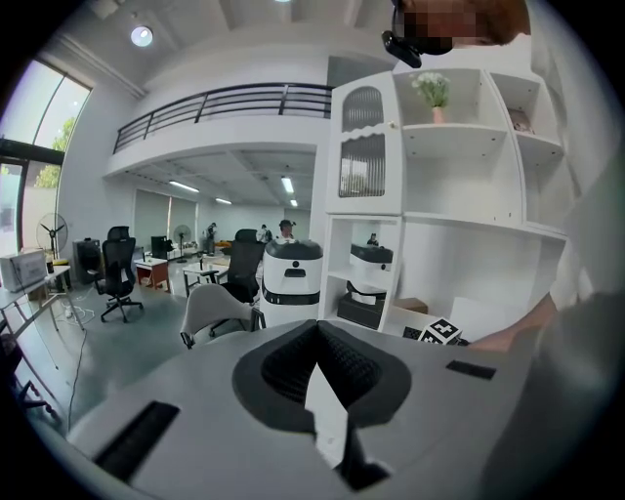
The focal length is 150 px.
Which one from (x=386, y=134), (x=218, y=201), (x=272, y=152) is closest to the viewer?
(x=386, y=134)

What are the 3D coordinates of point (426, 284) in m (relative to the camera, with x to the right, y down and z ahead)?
(0.943, 0.299, 1.055)

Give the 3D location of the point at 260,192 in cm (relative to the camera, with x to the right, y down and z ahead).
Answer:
(-156.7, -163.8, 399.5)

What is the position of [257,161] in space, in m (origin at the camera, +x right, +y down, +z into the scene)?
(-1.155, -1.782, 2.636)

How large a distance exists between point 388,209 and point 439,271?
915mm

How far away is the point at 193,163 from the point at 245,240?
2548mm

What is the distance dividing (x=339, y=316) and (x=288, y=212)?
3.88 metres

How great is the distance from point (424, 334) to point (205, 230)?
543.6 cm

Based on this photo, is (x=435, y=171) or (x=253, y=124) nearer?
(x=435, y=171)

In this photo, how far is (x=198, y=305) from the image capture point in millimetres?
778

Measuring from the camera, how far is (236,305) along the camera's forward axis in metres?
0.95

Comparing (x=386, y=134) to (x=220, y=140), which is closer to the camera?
(x=386, y=134)

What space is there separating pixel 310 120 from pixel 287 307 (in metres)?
2.29

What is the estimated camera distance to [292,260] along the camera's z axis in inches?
44.06

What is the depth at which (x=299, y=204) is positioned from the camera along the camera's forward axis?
4.07 m

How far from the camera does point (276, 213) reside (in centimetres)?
432.9

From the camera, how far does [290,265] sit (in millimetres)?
1123

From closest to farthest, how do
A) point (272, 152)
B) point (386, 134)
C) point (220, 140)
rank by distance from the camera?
point (386, 134) → point (220, 140) → point (272, 152)

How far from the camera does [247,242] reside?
1663 millimetres

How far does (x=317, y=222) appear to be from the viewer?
1.91 metres

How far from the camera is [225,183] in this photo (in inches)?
150.63

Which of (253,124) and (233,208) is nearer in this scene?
(253,124)

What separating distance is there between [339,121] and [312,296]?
1153 mm
